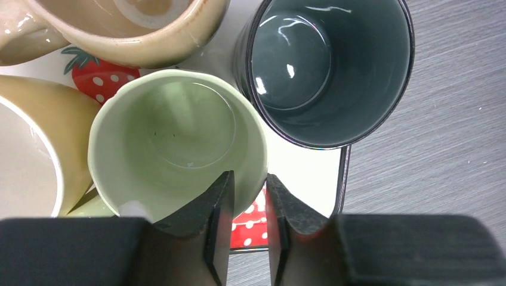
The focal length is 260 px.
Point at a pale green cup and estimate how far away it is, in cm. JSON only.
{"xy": [176, 133], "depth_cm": 19.9}
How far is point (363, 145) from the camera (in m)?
0.25
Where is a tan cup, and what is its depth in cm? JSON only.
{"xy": [176, 30], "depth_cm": 11.1}
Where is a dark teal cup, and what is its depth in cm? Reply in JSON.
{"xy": [324, 53], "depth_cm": 20.3}
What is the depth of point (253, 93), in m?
0.12
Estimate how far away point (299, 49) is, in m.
0.20
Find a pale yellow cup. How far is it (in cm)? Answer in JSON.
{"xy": [46, 109], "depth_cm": 11.2}
